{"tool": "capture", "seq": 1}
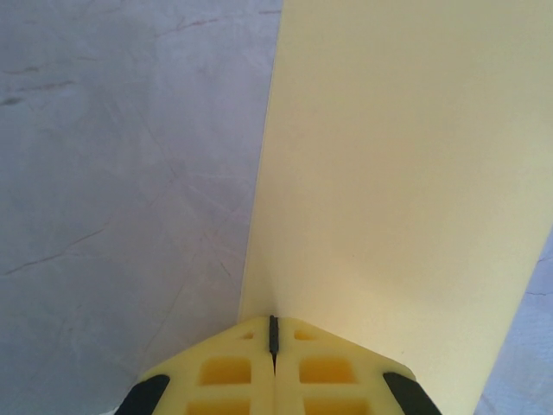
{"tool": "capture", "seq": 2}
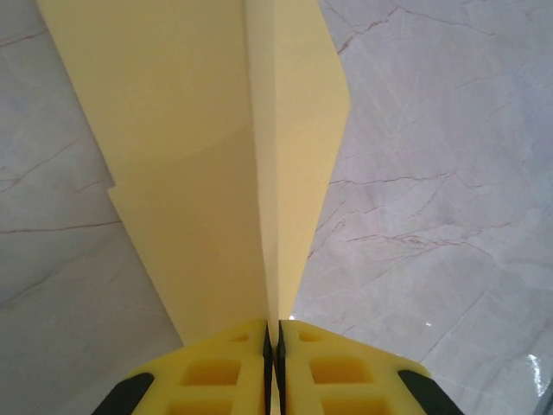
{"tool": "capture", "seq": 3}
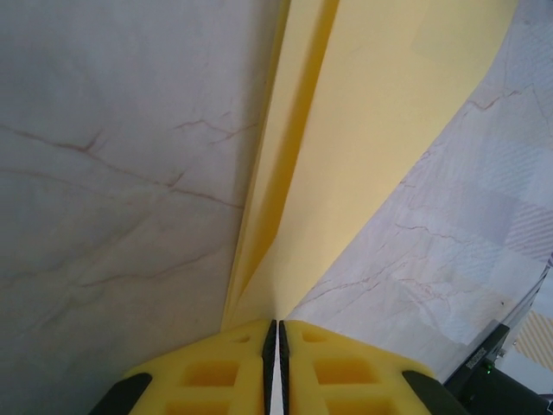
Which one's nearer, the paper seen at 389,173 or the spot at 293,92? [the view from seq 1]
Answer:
spot at 293,92
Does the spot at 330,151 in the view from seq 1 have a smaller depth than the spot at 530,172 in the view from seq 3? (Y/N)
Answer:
Y
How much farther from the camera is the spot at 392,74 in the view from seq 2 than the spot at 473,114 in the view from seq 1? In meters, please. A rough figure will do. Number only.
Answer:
0.05
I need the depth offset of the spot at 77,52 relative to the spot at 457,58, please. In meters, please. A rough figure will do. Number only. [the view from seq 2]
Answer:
-0.10
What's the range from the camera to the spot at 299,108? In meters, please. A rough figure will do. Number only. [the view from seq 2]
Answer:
0.13
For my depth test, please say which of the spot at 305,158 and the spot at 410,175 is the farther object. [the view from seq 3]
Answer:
spot at 410,175
